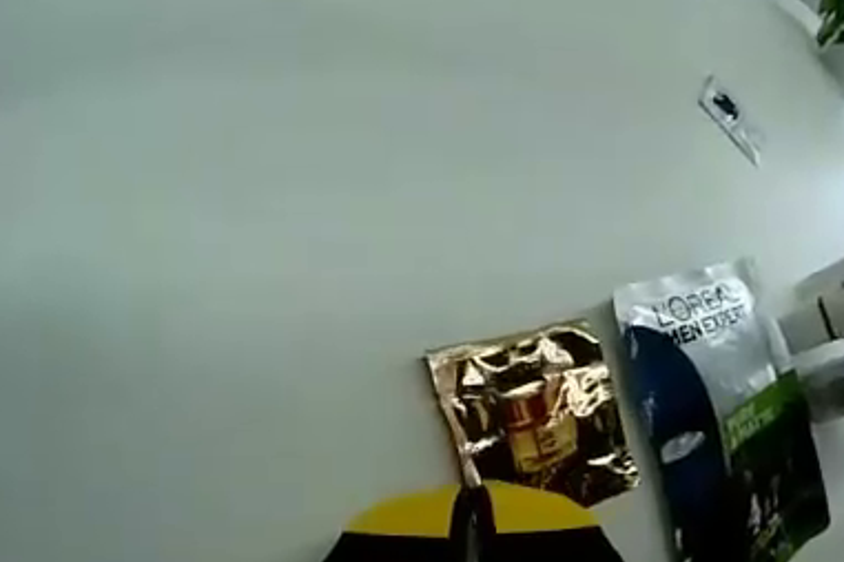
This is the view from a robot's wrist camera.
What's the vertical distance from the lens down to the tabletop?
The camera is at 0.130 m.

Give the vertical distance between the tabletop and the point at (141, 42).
It's 0.000 m up.

